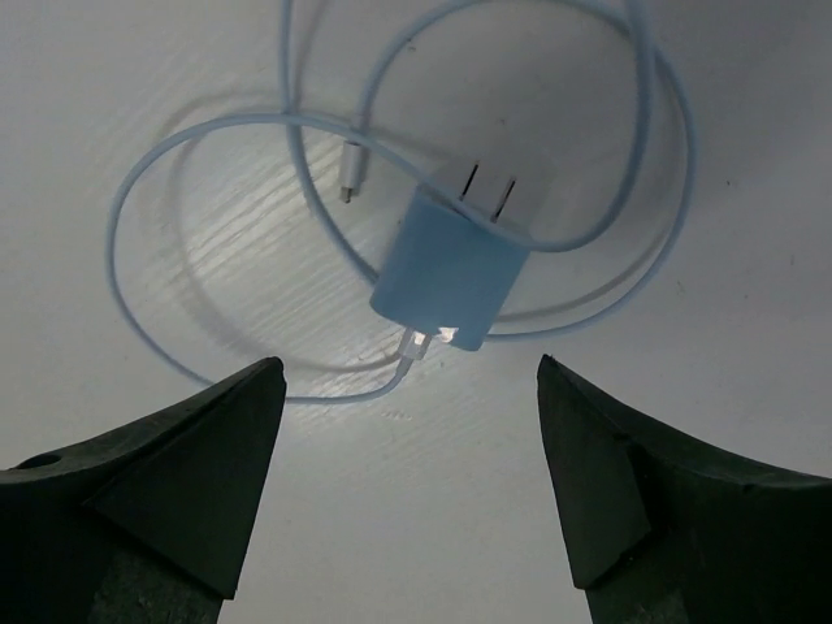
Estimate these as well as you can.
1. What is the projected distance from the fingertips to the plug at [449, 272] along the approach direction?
0.032 meters.
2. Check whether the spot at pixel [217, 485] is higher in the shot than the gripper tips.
No.
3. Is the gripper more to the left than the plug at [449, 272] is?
yes
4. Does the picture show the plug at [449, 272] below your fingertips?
No.
